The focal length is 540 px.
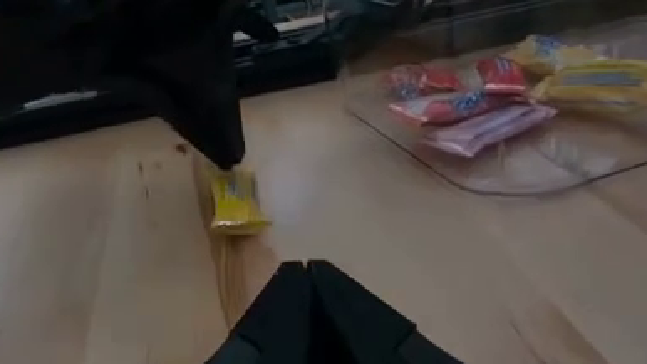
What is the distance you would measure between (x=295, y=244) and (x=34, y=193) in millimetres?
152

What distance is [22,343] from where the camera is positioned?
165 mm

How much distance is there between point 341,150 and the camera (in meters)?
0.264

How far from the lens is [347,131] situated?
28.3 cm

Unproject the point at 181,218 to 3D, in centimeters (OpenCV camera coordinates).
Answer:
(-6.0, 1.6, 22.4)

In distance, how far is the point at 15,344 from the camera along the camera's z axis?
165 millimetres

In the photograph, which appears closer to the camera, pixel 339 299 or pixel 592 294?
pixel 339 299

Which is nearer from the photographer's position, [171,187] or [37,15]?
[37,15]

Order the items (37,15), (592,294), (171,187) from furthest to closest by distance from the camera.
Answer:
(171,187), (592,294), (37,15)

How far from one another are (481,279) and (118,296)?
4.76 inches

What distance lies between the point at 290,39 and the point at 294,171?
13.6 cm

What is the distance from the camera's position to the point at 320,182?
23.9 cm

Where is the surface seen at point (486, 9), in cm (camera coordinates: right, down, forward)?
(10.6, -11.3, 37.6)

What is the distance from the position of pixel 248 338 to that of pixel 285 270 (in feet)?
0.094

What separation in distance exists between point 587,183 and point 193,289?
0.150 meters

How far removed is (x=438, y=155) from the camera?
0.805ft

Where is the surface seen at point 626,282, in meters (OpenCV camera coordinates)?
(0.086, 0.029, 0.168)

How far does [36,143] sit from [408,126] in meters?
0.230

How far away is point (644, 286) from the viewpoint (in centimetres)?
16.6

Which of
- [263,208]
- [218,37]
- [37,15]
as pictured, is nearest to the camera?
[37,15]

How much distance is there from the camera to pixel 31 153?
310mm

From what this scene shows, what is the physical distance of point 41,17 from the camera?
125 mm

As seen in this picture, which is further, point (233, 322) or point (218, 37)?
point (218, 37)
